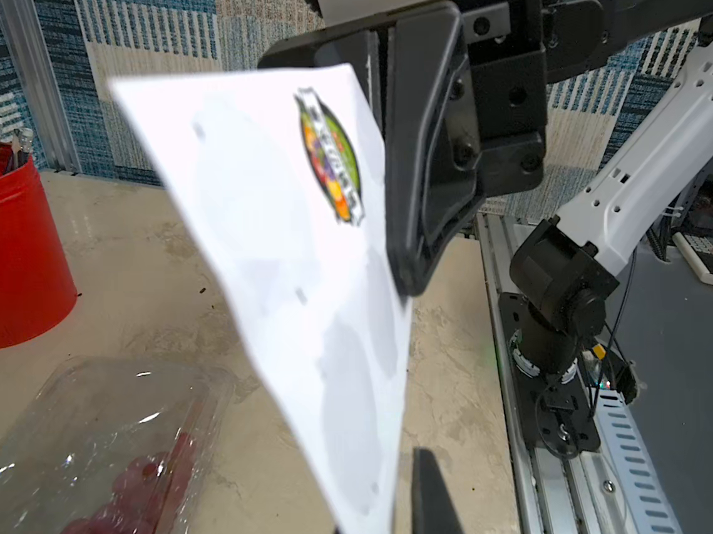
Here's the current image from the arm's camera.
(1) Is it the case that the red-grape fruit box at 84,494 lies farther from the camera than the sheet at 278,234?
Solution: Yes
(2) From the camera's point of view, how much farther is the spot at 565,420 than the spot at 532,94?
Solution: 0.243 meters
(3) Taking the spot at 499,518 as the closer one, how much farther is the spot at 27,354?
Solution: 0.110 meters
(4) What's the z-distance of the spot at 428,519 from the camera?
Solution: 0.070 meters
